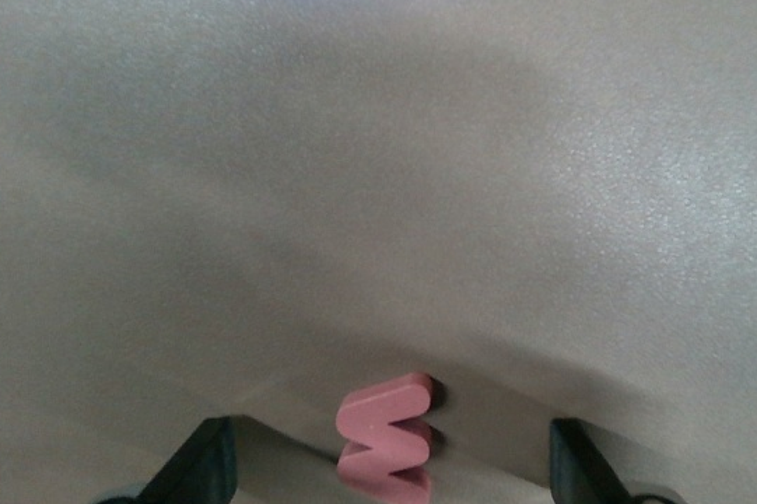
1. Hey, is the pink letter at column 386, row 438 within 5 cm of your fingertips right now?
yes
